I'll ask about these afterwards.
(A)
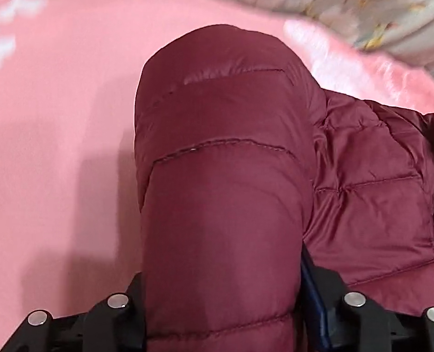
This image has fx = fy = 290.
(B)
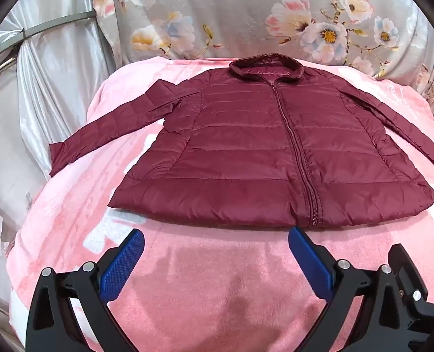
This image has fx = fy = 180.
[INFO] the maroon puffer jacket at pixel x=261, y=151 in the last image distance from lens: 0.24 m
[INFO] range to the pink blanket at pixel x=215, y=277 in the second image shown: 0.16 m
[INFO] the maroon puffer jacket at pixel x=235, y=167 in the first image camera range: 0.09 m
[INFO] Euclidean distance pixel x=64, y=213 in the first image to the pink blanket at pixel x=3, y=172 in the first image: 0.08 m
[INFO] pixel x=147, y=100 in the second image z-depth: 0.46 m
